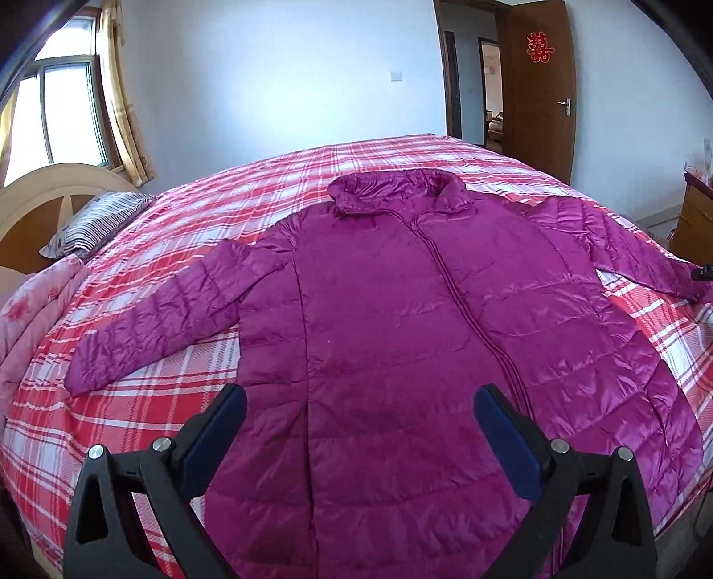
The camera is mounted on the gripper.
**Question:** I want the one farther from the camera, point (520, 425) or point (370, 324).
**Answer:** Point (370, 324).

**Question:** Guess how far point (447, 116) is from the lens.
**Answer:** 75.7 in.

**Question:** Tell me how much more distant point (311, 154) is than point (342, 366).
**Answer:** 33.0 in.

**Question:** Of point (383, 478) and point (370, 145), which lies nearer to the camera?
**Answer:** Point (383, 478).

